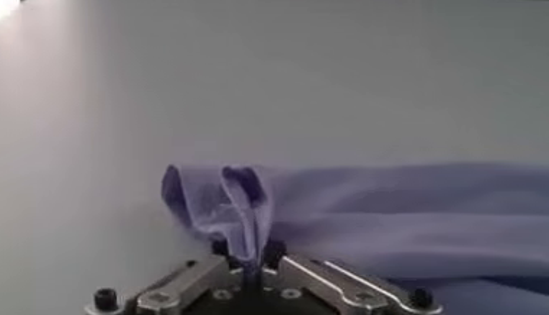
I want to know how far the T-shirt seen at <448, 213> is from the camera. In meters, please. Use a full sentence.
Measured from the camera, the T-shirt seen at <448, 213> is 0.273 metres away.
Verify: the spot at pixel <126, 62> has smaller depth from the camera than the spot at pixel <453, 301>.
No
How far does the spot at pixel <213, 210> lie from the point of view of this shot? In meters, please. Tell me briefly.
The spot at pixel <213, 210> sits 0.257 metres from the camera.
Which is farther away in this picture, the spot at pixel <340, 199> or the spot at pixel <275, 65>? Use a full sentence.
In this photo, of the spot at pixel <340, 199> and the spot at pixel <275, 65>, the more distant one is the spot at pixel <275, 65>.
